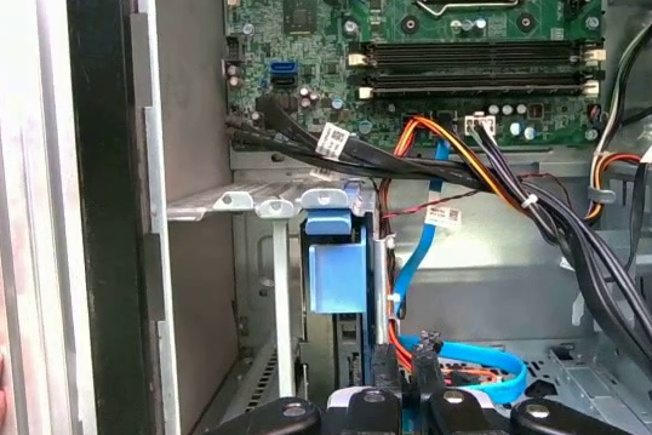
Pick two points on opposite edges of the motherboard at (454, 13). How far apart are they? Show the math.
Physical span: about 24.3 cm
Opposite edges: (224, 13), (601, 13)
Span in the image = 601 - 224 = 377 px
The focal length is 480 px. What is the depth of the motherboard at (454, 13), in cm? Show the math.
Distance = focal length * physical span / span in the image = 480 * 24.3 / 377 = 30.9 cm
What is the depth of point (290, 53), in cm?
31.0
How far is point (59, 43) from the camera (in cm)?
33.0
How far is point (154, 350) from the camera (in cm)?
17.0
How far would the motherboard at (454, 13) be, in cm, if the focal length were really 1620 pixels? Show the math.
Distance = focal length * physical span / span in the image = 1620 * 24.3 / 377 = 104.4 cm
